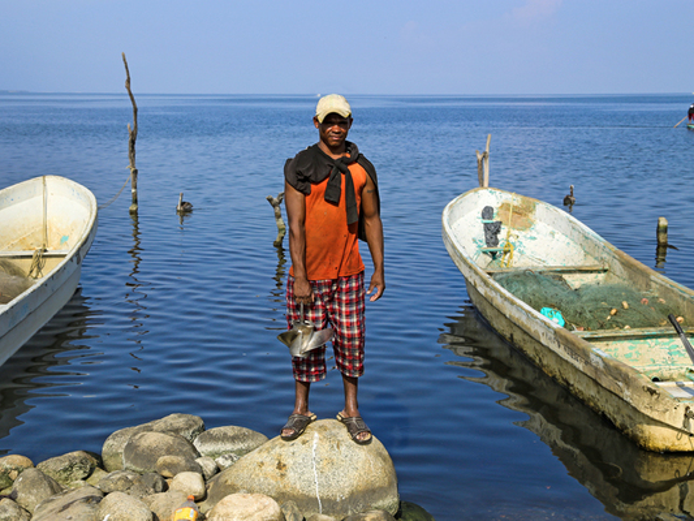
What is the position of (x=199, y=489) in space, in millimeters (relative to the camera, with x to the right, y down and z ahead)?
(-1199, 1862, 5626)

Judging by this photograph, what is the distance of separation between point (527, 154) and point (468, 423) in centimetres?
3587

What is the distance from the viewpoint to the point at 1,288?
9932mm

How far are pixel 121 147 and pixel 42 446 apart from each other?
40.9 meters

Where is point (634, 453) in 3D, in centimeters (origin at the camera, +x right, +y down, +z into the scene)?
(282, 190, 688)

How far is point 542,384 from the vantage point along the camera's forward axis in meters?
8.65

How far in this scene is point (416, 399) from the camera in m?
8.17

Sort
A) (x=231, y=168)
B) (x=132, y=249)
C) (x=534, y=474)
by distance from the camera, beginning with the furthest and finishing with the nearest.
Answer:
(x=231, y=168) > (x=132, y=249) > (x=534, y=474)

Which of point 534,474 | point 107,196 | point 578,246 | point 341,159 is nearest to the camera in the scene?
point 341,159

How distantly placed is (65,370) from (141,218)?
39.6 feet

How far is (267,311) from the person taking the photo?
11.3 m

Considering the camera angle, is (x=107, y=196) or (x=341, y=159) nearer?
(x=341, y=159)

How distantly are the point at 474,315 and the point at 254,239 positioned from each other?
745 cm

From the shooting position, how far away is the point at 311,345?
5144 mm

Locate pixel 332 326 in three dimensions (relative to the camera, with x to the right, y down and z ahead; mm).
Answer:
(-113, 517, 5460)

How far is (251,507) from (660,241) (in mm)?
13464

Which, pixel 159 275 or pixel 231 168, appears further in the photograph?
pixel 231 168

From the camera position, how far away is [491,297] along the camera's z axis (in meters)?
9.96

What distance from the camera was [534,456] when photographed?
6.90 m

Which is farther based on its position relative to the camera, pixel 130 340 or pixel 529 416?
pixel 130 340

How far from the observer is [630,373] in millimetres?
6710

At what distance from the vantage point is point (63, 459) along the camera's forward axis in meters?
6.09

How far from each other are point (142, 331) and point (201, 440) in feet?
13.6
